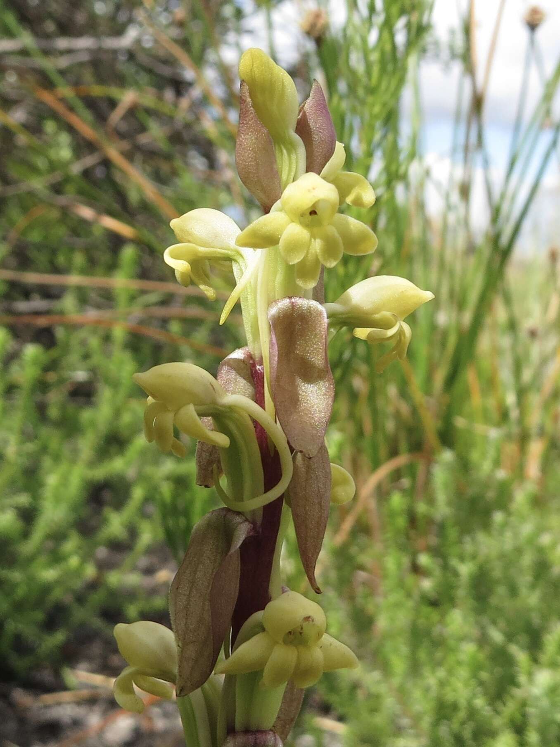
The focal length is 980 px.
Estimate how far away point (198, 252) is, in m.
0.120
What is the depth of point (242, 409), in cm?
11.1
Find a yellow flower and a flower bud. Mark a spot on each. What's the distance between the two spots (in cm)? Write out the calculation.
Yellow flower: pixel (308, 229), depth ≈ 10.9 cm
Flower bud: pixel (275, 113), depth ≈ 11.5 cm
Difference across the image ≈ 1.5 cm
Depth difference = 11.5 − 10.9 = 0.6 cm
Total distance = √(difference across the image² + depth difference²) = √(1.5² + 0.6²) = 1.6 cm
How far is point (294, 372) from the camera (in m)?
0.109
